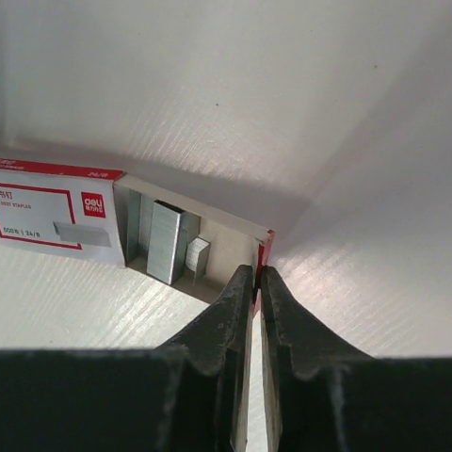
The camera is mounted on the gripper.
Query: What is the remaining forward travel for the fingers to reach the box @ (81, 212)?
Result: 0.9 in
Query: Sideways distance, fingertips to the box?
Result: left: 2.6 in
